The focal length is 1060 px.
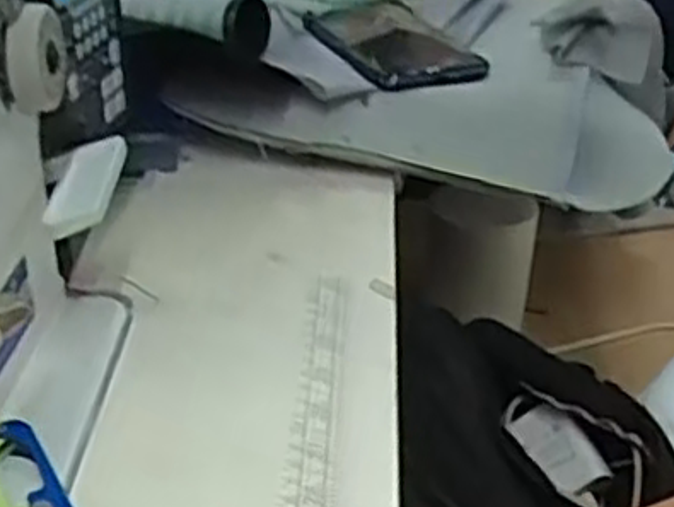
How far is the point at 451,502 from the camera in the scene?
0.527 m

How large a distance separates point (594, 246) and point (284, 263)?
0.455 m

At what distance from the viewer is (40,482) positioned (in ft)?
1.273

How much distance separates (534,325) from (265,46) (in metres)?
0.345

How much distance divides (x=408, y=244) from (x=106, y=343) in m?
0.363

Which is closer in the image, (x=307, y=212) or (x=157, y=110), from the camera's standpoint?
(x=307, y=212)

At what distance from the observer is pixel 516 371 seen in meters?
0.632

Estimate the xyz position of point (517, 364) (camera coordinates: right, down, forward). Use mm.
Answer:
(109, 67, 634)

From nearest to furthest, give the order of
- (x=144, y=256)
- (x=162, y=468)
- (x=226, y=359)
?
(x=162, y=468) → (x=226, y=359) → (x=144, y=256)

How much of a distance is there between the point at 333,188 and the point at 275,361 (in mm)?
162

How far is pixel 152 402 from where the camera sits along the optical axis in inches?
17.06

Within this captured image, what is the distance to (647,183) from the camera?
615 millimetres

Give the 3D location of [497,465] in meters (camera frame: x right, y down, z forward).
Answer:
(0.084, 0.111, 0.546)

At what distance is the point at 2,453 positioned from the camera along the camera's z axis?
0.408 meters

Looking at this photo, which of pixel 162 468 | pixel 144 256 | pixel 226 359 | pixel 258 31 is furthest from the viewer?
pixel 258 31

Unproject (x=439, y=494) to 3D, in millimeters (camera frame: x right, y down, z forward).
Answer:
(52, 122, 528)

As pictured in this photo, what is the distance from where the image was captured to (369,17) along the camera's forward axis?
0.803 m

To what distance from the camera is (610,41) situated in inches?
25.04

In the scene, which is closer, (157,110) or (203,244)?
(203,244)

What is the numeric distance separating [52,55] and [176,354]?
5.36 inches

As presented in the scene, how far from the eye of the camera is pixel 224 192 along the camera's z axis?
2.008 ft

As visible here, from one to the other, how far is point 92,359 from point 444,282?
0.397 m

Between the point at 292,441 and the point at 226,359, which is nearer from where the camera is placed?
the point at 292,441
